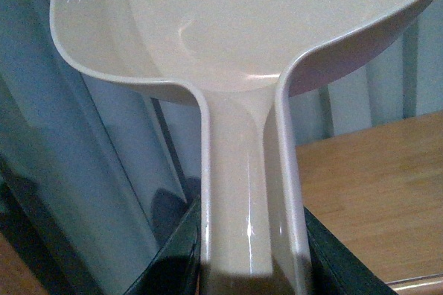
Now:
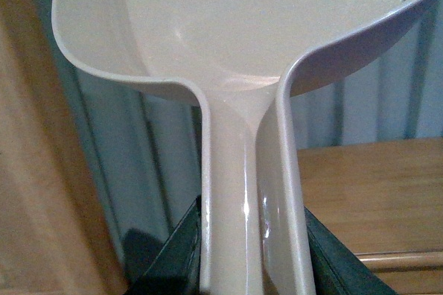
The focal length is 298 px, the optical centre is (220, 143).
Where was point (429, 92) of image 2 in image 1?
[425, 64]
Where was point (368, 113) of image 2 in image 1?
[358, 97]
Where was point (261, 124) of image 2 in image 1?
moved
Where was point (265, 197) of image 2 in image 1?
moved
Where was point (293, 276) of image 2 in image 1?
on the gripper
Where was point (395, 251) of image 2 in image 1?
[409, 277]
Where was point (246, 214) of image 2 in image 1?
moved
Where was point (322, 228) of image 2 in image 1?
on the gripper
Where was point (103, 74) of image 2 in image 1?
moved
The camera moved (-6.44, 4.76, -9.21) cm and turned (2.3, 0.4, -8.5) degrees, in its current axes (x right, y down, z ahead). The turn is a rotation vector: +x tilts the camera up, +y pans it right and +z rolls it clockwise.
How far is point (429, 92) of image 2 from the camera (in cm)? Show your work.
Match in image 1: (425, 64)
Lens distortion: small
Without the rotation = (425, 64) rotated by (-2.3, -0.4, 8.5) degrees = (429, 107)
Disparity in y = 107 - 92 = 15 px
Pixels from centre = 107 - 143 = -36 px
Depth = (focal length * move down - pixels from centre * move ahead) / disparity = (298 * 4.76 - (-36) * (-9.21)) / 15 = (1418.48 - 331.56) / 15 = 1086.92 / 15 = 72.5 cm
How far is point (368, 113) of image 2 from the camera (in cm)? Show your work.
Match in image 1: (358, 97)
Lens distortion: small
Without the rotation = (358, 97) rotated by (-2.3, -0.4, 8.5) degrees = (359, 130)
Disparity in y = 130 - 113 = 17 px
Pixels from centre = 130 - 143 = -13 px
Depth = (focal length * move down - pixels from centre * move ahead) / disparity = (298 * 4.76 - (-13) * (-9.21)) / 17 = (1418.48 - 119.73) / 17 = 1298.75 / 17 = 76.4 cm
